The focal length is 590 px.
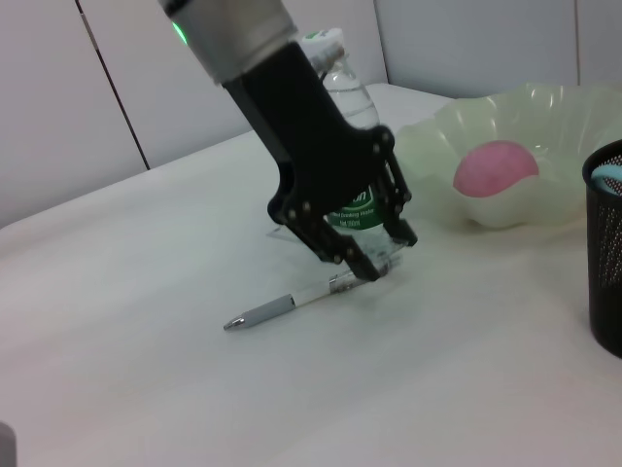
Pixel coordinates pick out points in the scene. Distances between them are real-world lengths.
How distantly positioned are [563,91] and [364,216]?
9.41 inches

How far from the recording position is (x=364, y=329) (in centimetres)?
41.4

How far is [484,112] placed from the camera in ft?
1.933

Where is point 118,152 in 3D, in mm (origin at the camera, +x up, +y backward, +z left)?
(117, -837, 282)

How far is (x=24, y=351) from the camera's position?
0.498 meters

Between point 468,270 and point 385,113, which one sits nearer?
point 468,270

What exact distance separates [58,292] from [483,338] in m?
0.411

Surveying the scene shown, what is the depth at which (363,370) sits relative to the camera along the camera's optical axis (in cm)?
37.8

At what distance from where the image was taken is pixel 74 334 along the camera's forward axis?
50.4 cm

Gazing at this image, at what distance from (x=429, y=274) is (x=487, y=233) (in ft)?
0.224

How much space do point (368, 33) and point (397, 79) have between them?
83 millimetres

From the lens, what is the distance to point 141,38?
79.3cm

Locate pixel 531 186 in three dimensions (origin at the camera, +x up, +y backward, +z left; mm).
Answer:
(34, -418, -151)

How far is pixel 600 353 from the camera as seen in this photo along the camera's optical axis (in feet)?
1.126

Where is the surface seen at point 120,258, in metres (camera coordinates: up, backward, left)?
(-0.024, -0.614, 0.205)

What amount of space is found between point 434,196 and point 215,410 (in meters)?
0.233

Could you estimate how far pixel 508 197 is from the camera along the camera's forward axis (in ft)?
1.398

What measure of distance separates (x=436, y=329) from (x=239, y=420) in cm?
14.1

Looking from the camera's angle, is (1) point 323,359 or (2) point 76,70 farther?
(2) point 76,70

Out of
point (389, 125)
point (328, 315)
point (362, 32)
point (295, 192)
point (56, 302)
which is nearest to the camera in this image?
point (295, 192)

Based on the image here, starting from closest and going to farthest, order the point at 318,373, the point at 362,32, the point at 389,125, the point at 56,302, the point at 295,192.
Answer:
the point at 295,192, the point at 318,373, the point at 56,302, the point at 389,125, the point at 362,32

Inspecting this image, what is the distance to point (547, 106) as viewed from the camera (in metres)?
0.562

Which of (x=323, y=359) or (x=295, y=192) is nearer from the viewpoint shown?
(x=295, y=192)
